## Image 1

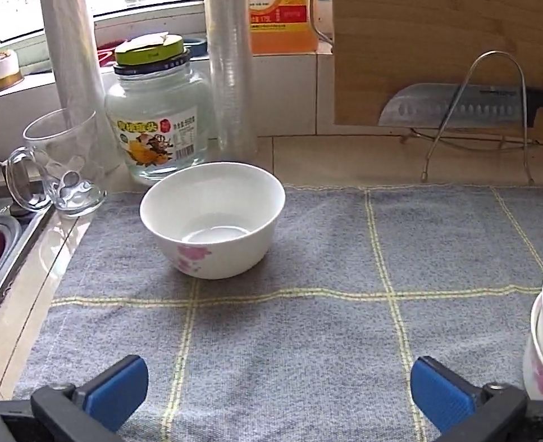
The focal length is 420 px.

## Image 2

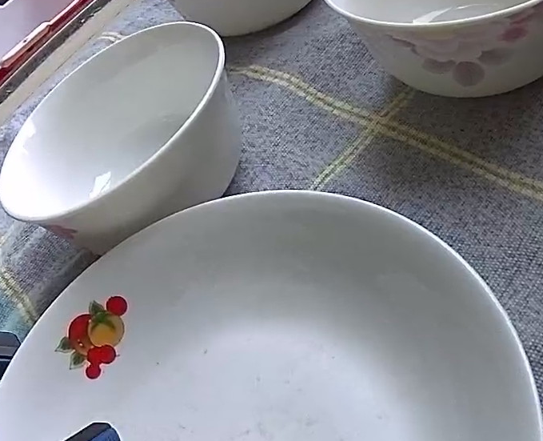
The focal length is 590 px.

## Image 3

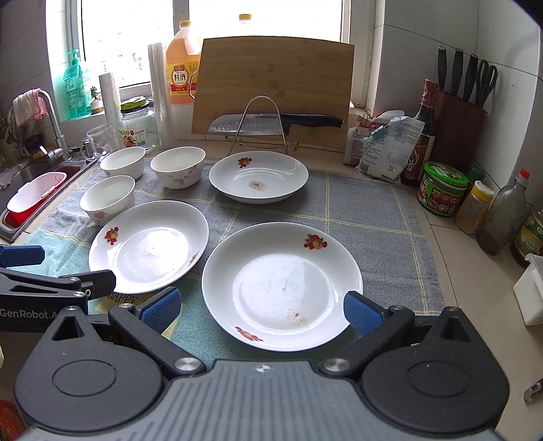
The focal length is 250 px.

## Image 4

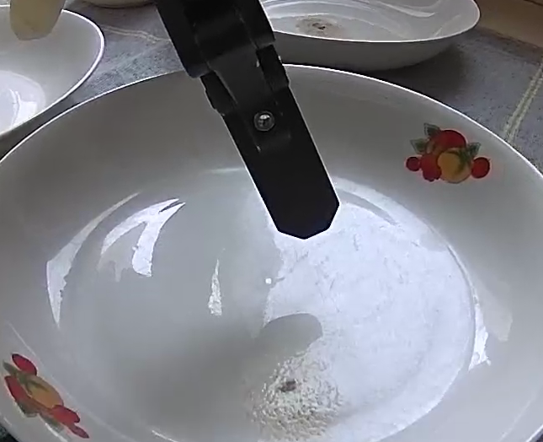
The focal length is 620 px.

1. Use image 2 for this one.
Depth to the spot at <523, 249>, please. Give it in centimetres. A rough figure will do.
18 centimetres
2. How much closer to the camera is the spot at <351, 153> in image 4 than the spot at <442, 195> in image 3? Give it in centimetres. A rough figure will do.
17 centimetres
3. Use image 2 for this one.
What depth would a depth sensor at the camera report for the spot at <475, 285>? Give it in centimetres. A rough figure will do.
13 centimetres
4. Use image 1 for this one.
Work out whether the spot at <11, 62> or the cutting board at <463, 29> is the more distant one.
the spot at <11, 62>
